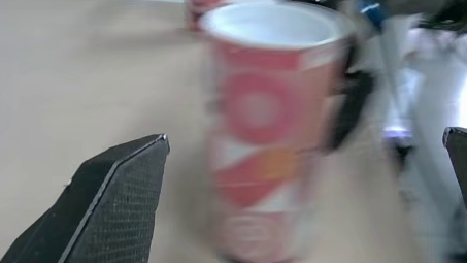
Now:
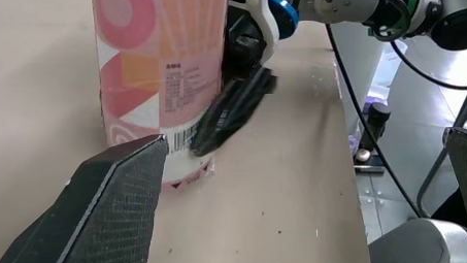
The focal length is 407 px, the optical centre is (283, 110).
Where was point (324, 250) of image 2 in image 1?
out of view
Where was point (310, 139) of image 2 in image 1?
[369, 203]
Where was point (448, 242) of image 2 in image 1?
out of view
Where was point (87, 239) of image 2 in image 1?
on the gripper
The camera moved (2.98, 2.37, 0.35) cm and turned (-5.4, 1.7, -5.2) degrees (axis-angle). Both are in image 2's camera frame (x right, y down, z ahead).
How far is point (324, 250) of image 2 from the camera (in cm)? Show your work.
In image 1: out of view, so can't triangulate
Depth ≈ 22.5 cm
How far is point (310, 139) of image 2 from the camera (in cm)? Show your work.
In image 1: (369, 203)
Lens distortion: small
With the camera's turn undone = (369, 203) rotated by (5.4, -1.7, 5.2) degrees = (348, 170)
Shift in x = 348 - 310 = 38 px
Pixels from centre = 348 - 283 = 65 px
Depth = (focal length × move right - pixels from centre × move ahead) / shift = (407 × 2.98 - 65 × 0.35) / 38 = (1212.86 - 22.75) / 38 = 1190.11 / 38 = 31.3 cm
